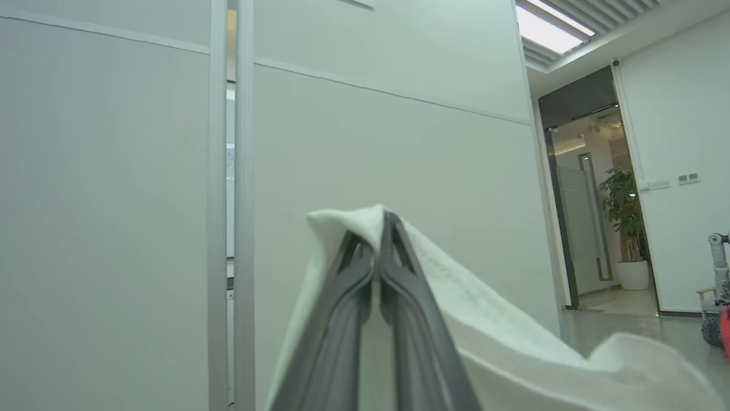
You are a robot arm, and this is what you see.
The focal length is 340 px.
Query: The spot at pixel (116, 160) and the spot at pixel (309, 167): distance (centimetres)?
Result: 35.2
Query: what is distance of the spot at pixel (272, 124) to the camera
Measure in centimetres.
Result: 71.4
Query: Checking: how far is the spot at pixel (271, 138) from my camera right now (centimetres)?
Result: 71.0
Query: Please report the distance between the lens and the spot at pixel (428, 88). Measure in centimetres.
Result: 94.1
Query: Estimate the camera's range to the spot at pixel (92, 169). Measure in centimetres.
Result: 55.3
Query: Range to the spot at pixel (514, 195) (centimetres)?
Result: 107.3
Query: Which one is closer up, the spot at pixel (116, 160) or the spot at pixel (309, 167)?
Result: spot at pixel (116, 160)
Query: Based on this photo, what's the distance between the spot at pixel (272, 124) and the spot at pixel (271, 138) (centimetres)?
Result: 3.2
